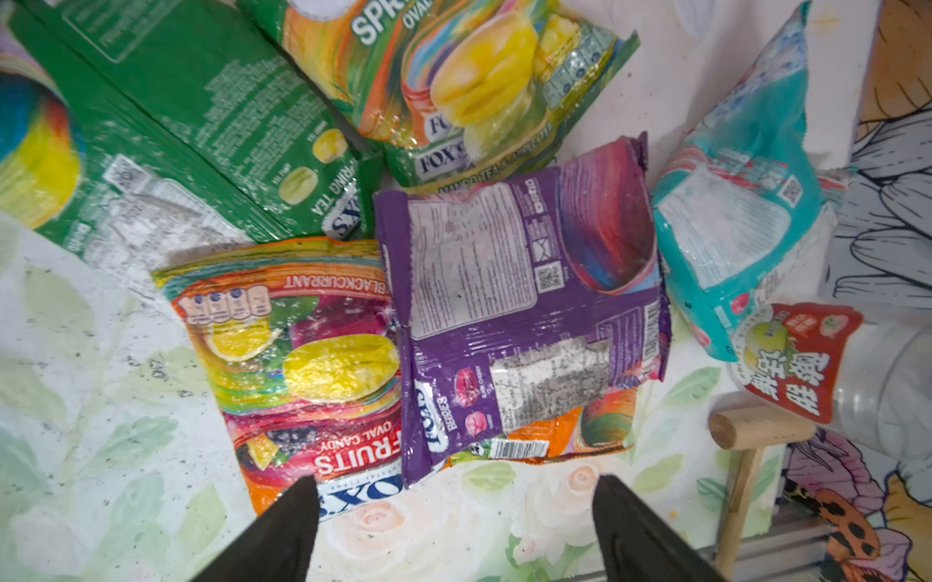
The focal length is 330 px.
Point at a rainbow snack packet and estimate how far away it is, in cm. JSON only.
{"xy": [286, 312], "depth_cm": 14.0}
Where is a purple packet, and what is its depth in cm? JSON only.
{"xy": [525, 282], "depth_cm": 14.5}
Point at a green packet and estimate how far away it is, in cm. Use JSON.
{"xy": [173, 144], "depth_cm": 13.1}
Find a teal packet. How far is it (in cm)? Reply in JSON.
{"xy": [742, 211], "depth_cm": 17.9}
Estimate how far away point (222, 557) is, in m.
0.064
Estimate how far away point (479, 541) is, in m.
0.241
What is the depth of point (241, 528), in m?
0.201
